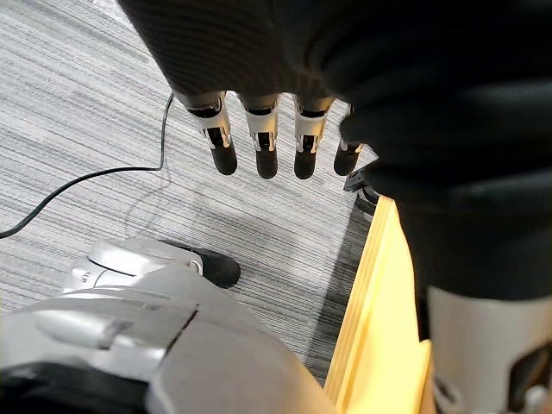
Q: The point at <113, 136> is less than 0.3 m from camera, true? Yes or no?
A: no
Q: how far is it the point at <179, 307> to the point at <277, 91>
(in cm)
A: 9.3 cm
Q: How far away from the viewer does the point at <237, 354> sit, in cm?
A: 8.5 cm
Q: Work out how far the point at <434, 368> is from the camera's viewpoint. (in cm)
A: 7.5 cm
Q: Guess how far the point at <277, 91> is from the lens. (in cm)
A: 8.5 cm
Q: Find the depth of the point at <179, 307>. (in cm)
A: 11.0 cm
